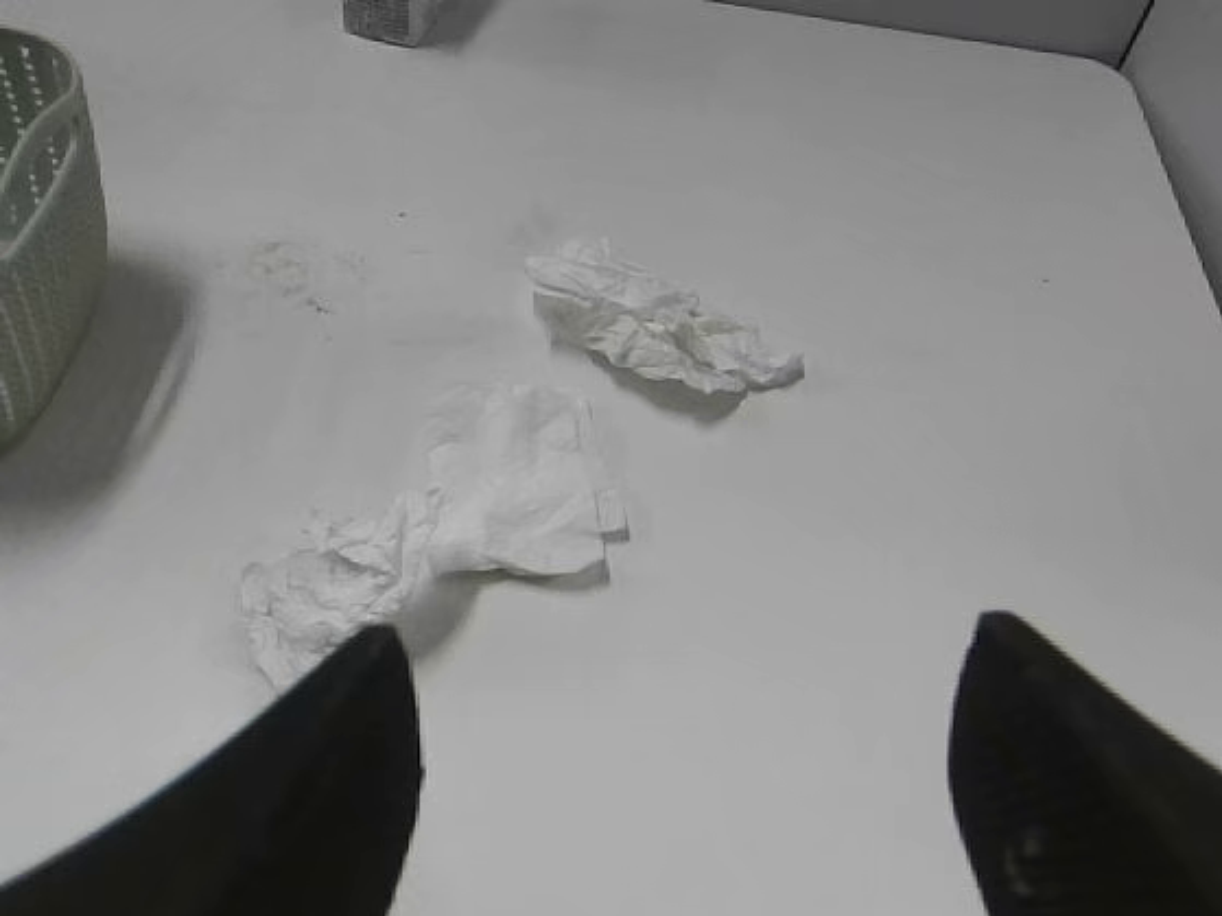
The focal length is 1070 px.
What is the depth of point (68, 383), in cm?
40.1
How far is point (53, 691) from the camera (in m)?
0.330
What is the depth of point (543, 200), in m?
0.497
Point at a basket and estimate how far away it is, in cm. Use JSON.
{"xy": [40, 300], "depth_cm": 35.5}
